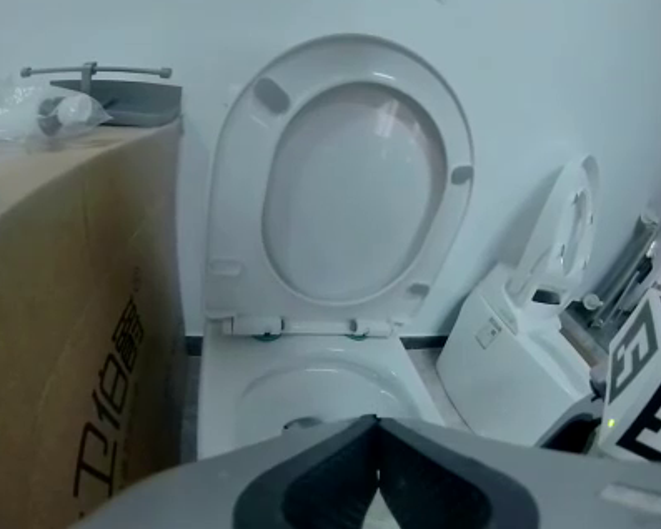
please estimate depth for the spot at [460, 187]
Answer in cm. 34.1 cm
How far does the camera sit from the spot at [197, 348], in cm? 72.3 cm
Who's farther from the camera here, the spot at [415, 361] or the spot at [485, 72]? the spot at [415, 361]
